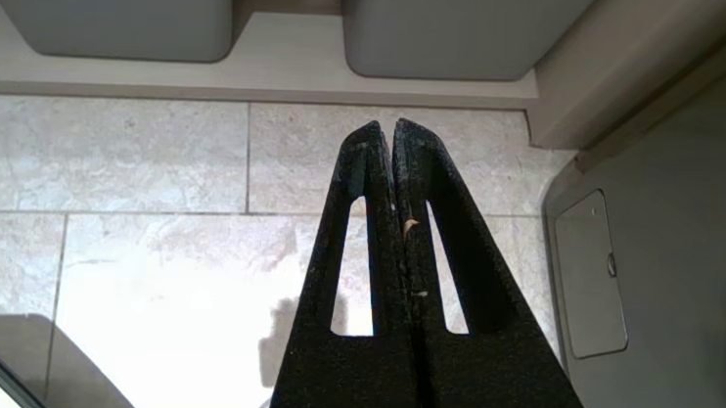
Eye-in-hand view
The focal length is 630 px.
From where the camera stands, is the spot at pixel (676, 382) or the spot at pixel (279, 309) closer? The spot at pixel (676, 382).
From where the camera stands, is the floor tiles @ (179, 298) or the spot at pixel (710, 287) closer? The spot at pixel (710, 287).
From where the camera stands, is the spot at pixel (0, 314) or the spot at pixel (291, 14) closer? The spot at pixel (0, 314).
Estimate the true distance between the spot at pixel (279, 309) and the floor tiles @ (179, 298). 4.3 inches.
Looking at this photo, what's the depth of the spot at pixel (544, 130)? 31.9 inches.
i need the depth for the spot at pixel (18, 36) 28.1 inches.
